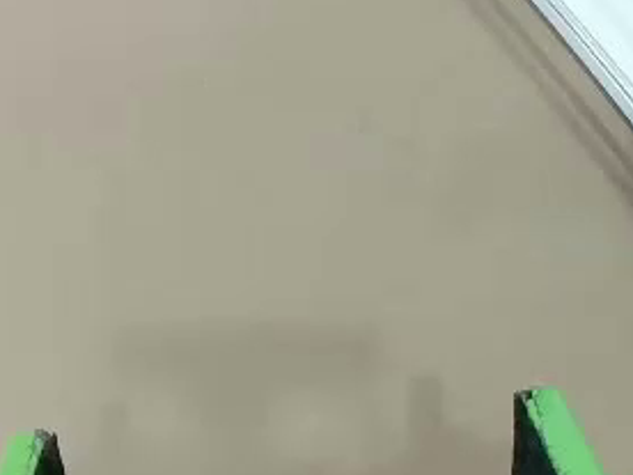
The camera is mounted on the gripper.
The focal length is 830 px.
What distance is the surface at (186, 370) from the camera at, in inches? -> Approximately 10.0 in.
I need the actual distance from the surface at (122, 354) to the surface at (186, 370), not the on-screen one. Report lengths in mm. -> Looks like 21 mm.
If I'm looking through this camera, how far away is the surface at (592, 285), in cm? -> Somewhere near 24.6 cm.
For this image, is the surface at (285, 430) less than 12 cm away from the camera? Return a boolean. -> False
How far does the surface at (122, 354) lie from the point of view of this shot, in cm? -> 25.6 cm, roughly.
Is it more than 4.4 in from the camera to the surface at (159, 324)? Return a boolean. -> True
